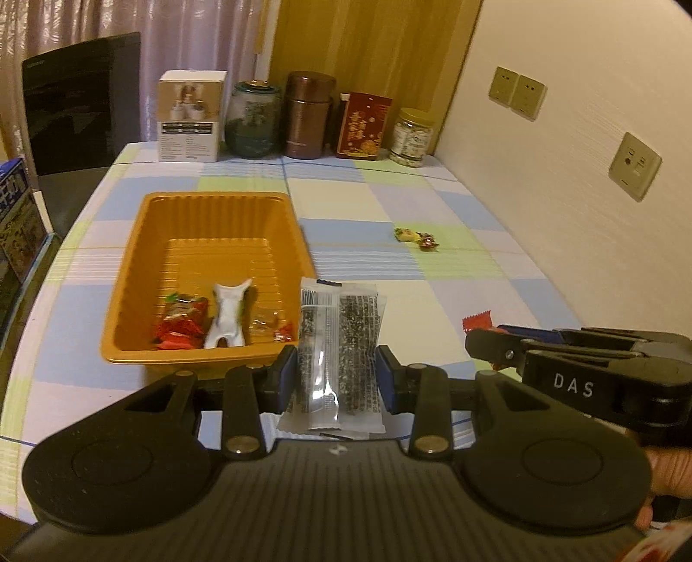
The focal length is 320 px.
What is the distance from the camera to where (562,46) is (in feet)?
1.33

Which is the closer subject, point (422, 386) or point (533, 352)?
point (422, 386)

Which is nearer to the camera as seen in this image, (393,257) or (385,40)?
(393,257)

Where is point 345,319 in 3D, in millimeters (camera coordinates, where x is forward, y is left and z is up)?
(159, -4, -23)

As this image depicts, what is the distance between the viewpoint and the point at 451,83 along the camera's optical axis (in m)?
0.74

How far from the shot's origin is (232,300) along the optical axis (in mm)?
346

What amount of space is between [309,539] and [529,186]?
0.72 m

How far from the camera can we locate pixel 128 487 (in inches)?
1.57

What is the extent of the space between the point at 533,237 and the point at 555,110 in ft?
0.91

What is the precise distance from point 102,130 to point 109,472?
0.94 metres

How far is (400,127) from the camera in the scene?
29.32 inches

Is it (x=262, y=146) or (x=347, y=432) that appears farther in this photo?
(x=262, y=146)

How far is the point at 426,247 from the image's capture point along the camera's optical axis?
1.750 ft

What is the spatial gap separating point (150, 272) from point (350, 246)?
0.29 meters

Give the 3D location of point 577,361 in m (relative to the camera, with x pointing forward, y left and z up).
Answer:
(0.111, -0.108, -0.039)

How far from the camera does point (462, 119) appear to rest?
30.02 inches

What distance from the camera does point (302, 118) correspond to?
2.123 feet
